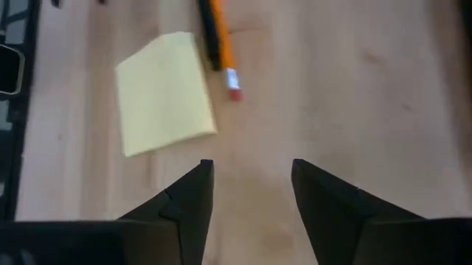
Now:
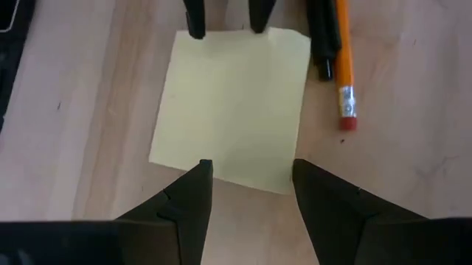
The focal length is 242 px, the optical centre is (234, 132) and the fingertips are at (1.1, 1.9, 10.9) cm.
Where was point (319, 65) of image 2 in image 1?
[213, 60]
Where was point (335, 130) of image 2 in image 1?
[229, 101]
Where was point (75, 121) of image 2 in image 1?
[72, 143]
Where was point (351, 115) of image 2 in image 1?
[237, 88]
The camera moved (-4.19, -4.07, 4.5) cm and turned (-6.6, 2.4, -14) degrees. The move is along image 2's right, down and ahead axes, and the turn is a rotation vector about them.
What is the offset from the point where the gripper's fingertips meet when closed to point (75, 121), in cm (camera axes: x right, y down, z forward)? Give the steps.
Match in image 1: (72, 143)
Lens distortion: small
With the camera's turn undone = (72, 143) rotated by (6.6, -2.4, 14) degrees = (61, 73)
Parallax in y = 73 − 121 = -48 px
Pixels from centre = 73 − 132 = -59 px
Depth = (focal length × move down − pixels from centre × move ahead) / parallax = (242 × (-4.07) − (-59) × 4.5) / (-48) = (-984.94 − (-265.5)) / (-48) = -719.44 / (-48) = 15.0 cm
Right of the camera = (x − centre x) × depth / focal length = (75 − 234) × 15.0 / 242 = -9.9 cm
Down from the camera = (y − centre y) × depth / focal length = (121 − 132) × 15.0 / 242 = -0.7 cm
Offset = (right, down, depth) − fingertips = (-9.9, -0.7, 15.0) − (1.1, 1.9, 10.9) = (-11.0, -2.6, 4.1) cm
Between the fingers? no
